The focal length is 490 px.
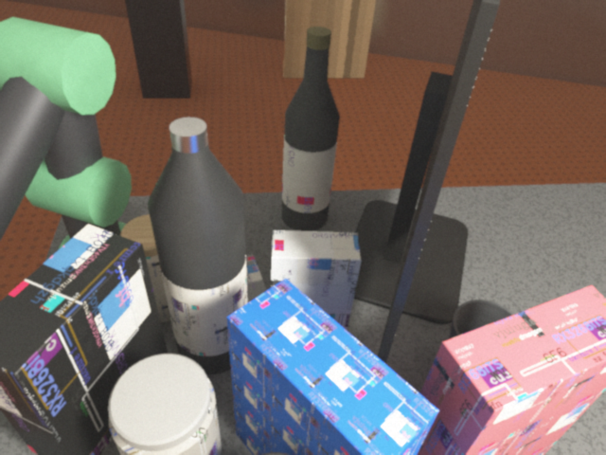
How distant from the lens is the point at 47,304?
0.40m

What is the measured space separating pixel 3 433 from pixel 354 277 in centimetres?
40.7

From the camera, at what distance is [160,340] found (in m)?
0.55

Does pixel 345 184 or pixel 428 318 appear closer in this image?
pixel 428 318

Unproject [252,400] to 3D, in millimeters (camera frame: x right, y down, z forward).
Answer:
(-45, 153, 433)

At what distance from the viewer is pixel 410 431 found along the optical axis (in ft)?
1.07

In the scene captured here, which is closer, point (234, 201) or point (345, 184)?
point (234, 201)

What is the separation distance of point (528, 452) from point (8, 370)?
0.46 meters

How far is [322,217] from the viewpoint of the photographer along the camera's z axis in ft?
2.51

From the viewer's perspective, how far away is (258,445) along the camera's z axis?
0.48m

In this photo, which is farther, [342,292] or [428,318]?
[428,318]

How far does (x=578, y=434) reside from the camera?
55.2 centimetres

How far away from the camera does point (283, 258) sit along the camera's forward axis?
1.600ft

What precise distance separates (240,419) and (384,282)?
292 millimetres

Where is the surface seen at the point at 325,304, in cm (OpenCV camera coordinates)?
(2.5, 8.5, 53.9)

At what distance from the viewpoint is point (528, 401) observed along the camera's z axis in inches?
13.30

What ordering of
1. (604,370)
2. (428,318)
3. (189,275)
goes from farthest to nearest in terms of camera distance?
(428,318) > (189,275) > (604,370)

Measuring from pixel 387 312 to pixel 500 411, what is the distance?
0.34m

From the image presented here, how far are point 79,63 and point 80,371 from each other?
29.7 centimetres

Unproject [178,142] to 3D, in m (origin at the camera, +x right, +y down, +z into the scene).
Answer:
(-0.101, -0.069, 0.396)

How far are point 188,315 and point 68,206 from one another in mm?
206

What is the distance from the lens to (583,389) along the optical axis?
0.38m

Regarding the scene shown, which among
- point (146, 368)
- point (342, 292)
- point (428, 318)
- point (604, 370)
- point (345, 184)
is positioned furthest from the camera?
point (345, 184)
